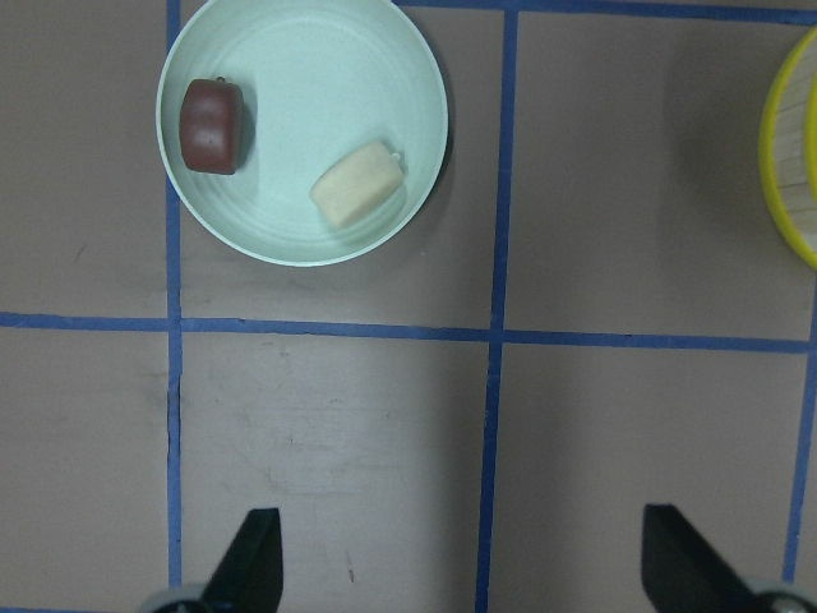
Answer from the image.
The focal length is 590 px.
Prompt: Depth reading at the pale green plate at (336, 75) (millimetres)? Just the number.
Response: 421

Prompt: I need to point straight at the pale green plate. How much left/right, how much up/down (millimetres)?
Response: left: 66, up: 195

